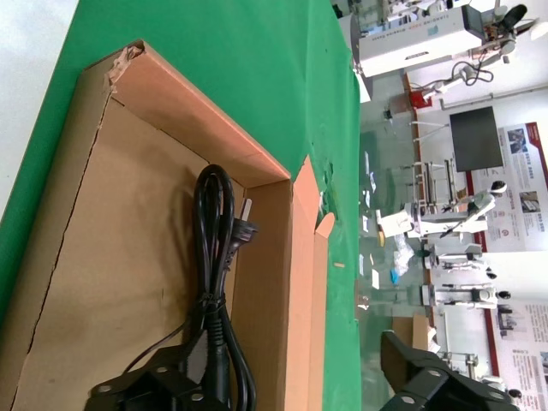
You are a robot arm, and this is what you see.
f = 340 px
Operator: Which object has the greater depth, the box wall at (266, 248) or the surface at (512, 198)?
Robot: It would be the surface at (512, 198).
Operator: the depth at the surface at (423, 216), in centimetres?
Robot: 534.0 centimetres.
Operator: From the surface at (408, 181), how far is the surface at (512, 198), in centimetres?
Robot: Around 191.3 centimetres.
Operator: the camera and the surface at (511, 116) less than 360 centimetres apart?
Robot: no
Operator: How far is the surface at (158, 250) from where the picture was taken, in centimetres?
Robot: It's roughly 22.9 centimetres from the lens.
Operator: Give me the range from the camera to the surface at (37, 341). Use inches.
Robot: Close to 6.2 inches.
